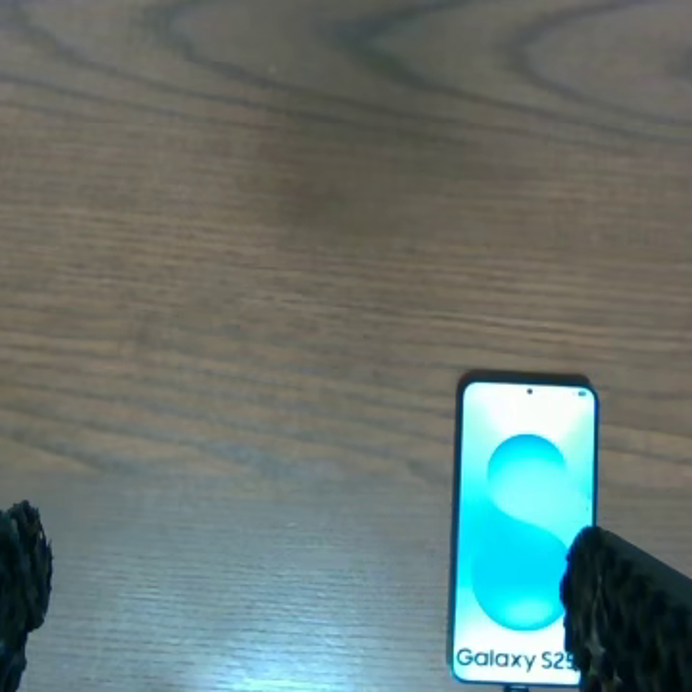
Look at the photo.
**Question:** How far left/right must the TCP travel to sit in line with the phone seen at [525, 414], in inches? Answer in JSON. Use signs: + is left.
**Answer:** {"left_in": -4.6}

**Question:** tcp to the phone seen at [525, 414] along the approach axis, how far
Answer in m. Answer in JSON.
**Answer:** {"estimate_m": 0.211}

